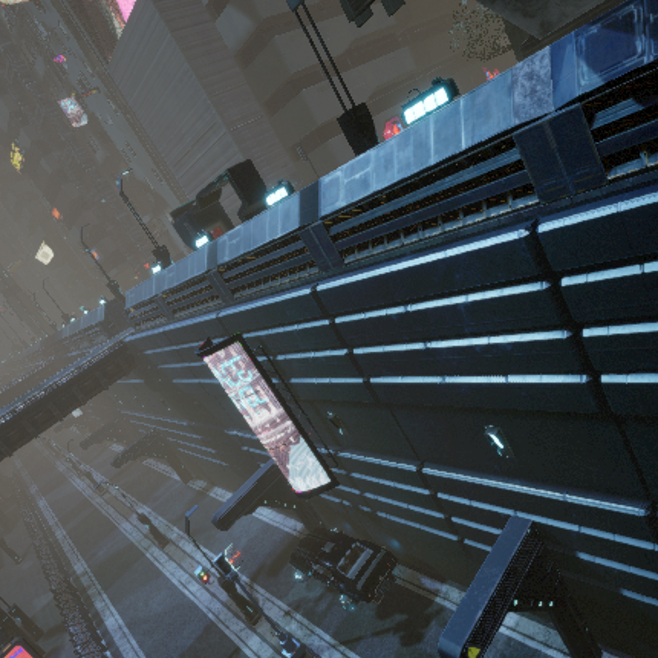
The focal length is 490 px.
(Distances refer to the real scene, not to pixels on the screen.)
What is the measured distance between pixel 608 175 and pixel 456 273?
289cm

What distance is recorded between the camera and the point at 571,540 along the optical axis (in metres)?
11.0

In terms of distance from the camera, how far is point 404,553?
18597 mm

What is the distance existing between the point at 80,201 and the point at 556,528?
5201cm

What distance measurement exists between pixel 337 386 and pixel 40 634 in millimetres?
27158

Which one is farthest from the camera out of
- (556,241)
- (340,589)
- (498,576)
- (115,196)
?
(115,196)

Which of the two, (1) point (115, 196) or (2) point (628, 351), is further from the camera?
(1) point (115, 196)

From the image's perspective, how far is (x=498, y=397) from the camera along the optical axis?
32.5 ft

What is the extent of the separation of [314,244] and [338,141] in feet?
62.7

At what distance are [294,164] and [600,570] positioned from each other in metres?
27.3

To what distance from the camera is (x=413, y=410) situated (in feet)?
41.5

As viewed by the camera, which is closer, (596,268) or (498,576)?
(596,268)

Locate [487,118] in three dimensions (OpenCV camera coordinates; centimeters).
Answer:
(248, -328, 756)

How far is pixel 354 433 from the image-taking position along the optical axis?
51.5ft

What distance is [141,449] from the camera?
35.2m

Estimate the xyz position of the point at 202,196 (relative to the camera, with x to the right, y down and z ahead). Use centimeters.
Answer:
(-489, -517, 1928)

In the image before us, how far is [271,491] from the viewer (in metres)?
20.9

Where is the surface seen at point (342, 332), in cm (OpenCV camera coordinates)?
(35, 9, 1243)

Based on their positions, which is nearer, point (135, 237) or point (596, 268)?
point (596, 268)

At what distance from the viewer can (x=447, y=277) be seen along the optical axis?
8997 millimetres

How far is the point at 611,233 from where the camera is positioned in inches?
258

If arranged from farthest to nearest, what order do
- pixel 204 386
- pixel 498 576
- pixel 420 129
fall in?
1. pixel 204 386
2. pixel 498 576
3. pixel 420 129

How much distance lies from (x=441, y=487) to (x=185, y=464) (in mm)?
28229
